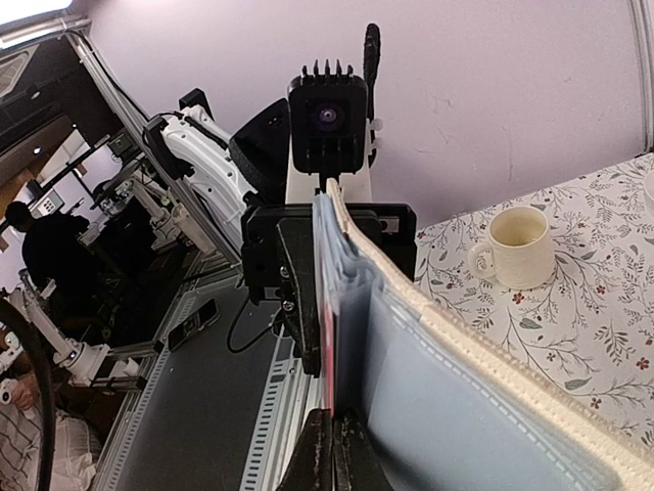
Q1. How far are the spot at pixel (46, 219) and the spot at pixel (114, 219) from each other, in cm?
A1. Approximately 96.0 centimeters.

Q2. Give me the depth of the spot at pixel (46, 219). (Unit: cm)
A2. Approximately 232.4 centimeters.

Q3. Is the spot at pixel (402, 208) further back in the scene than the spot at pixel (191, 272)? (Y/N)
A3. N.

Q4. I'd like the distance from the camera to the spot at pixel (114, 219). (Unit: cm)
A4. Approximately 327.4 centimeters.

